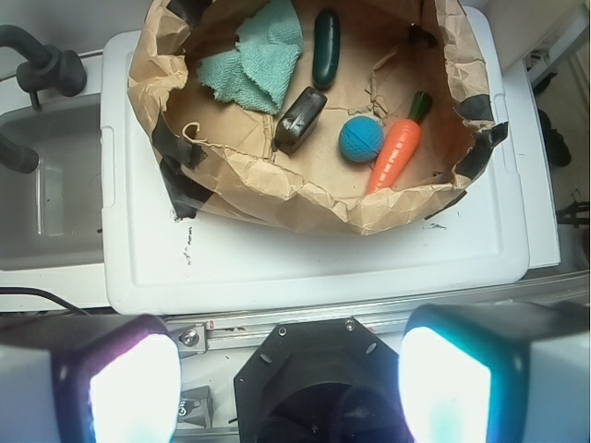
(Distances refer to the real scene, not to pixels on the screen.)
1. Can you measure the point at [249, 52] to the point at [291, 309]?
Roughly 9.3 inches in a straight line.
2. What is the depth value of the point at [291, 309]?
It's about 11.2 inches away.
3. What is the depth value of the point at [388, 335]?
The camera is 11.0 inches from the point at [388, 335].
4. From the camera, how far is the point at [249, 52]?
Somewhere near 10.5 inches.
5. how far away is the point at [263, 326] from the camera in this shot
11.1 inches or so.
